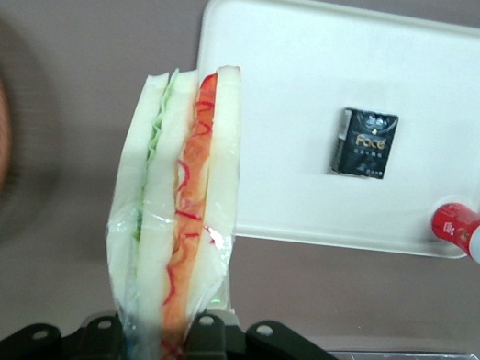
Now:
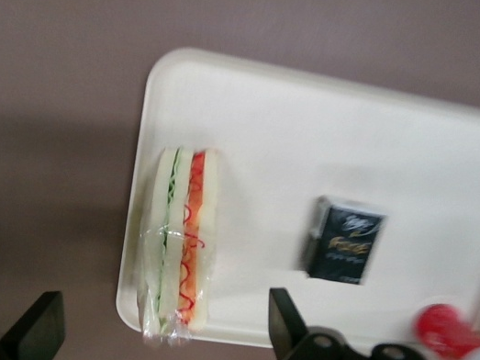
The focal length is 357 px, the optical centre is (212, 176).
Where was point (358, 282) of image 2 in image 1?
[380, 176]
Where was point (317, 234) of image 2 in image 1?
[343, 137]
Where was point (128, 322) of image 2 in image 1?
hidden
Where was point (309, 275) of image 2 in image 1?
[339, 172]
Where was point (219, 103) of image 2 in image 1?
[259, 32]
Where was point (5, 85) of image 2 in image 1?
[94, 26]
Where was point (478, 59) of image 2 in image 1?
out of view
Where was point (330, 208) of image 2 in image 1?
[353, 112]
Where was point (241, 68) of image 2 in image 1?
[276, 3]
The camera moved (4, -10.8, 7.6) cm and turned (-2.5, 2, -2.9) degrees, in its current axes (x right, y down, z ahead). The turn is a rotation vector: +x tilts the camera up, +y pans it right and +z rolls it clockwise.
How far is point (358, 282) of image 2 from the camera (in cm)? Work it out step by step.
In image 1: (380, 176)
Lens distortion: small
With the camera's turn undone = (380, 176) rotated by (2.5, -2, 2.9) degrees = (365, 169)
Disparity in y = 169 − 282 = -113 px
Pixels from centre = 169 − 176 = -7 px
Depth = (focal length × move down − pixels from centre × move ahead) ÷ disparity = (357 × (-10.8) − (-7) × 7.6) ÷ (-113) = (-3855.6 − (-53.2)) ÷ (-113) = -3802.4 ÷ (-113) = 33.6 cm
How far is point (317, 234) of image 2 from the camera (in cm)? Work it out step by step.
In image 1: (343, 137)
Lens distortion: small
With the camera's turn undone = (343, 137) rotated by (2.5, -2, 2.9) degrees = (332, 128)
Disparity in y = 128 − 234 = -106 px
Pixels from centre = 128 − 176 = -48 px
Depth = (focal length × move down − pixels from centre × move ahead) ÷ disparity = (357 × (-10.8) − (-48) × 7.6) ÷ (-106) = (-3855.6 − (-364.8)) ÷ (-106) = -3490.8 ÷ (-106) = 32.9 cm
